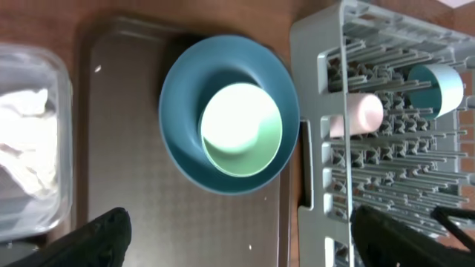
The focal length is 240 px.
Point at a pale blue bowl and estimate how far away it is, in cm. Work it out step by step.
Location: (439, 87)
Edges: (423, 64), (446, 112)
Apparent size = √((446 - 423)² + (112 - 64)²) = 53 px
True size ≈ 10.6 cm
Distance from the camera = focal length · true size / apparent size = 240 · 10.6 / 53 = 48.0 cm
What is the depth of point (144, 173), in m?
0.300
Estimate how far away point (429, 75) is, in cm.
47.6
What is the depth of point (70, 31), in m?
0.262
